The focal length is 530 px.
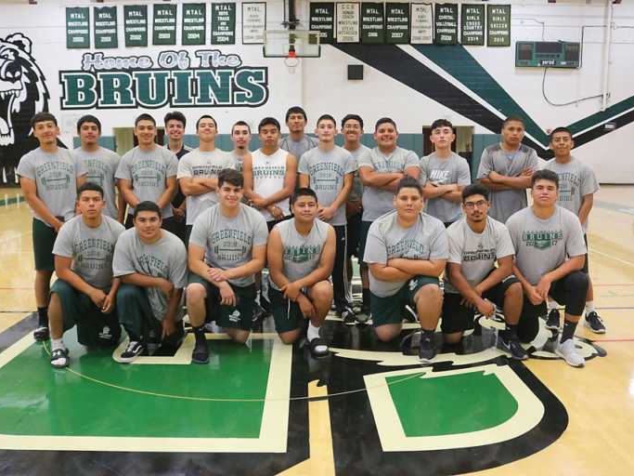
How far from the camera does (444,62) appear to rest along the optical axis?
43.9 ft

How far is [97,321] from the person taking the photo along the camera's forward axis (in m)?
3.70

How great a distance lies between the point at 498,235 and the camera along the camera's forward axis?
11.9 ft

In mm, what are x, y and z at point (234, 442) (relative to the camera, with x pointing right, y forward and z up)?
(-393, 2538, -970)

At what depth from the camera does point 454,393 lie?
9.98ft

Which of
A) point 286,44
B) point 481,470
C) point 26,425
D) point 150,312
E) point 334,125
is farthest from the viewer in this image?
point 286,44

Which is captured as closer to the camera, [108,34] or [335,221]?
[335,221]

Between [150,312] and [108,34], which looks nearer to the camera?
[150,312]

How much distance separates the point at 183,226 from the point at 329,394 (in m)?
2.47

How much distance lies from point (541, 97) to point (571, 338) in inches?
462

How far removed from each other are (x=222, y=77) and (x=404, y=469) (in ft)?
40.6

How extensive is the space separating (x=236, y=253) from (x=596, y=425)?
2.40 m

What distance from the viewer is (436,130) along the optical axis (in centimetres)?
437

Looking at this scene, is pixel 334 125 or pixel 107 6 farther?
pixel 107 6

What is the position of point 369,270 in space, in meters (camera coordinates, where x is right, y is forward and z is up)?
(0.37, 3.75, -0.23)

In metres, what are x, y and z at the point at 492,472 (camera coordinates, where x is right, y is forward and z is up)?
(0.75, 2.29, -1.01)

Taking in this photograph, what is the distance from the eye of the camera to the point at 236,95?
13435 millimetres

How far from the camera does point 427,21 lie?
1319cm

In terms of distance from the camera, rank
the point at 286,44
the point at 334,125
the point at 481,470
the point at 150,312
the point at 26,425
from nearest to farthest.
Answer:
the point at 481,470 → the point at 26,425 → the point at 150,312 → the point at 334,125 → the point at 286,44

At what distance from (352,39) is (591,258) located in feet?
28.7

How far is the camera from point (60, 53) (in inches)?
528

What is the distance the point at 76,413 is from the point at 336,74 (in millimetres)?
11915

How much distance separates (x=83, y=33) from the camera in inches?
522
